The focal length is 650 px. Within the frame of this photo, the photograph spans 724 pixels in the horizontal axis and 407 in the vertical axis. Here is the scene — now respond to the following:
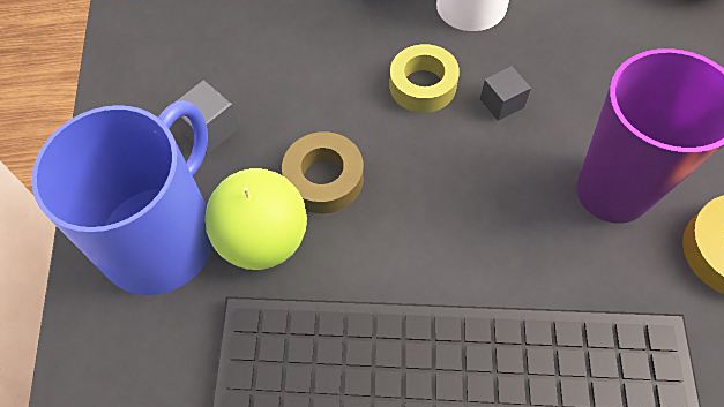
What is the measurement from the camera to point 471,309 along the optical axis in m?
0.432

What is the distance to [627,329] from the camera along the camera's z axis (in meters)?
0.422

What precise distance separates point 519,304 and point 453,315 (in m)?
0.050

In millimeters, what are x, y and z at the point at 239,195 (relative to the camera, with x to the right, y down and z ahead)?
(-80, -5, 418)

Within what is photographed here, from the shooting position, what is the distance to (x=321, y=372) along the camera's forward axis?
41.0 centimetres

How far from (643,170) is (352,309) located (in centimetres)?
19.9

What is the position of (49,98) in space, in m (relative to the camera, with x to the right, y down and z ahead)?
(-0.687, -0.231, 1.382)

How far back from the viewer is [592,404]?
403 millimetres

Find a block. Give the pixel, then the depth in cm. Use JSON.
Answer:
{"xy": [213, 113], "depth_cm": 48.6}

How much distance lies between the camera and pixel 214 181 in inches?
19.60

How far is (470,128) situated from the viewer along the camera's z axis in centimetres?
51.7

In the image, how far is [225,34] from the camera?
56.9cm

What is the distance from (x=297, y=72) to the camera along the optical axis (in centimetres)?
54.7
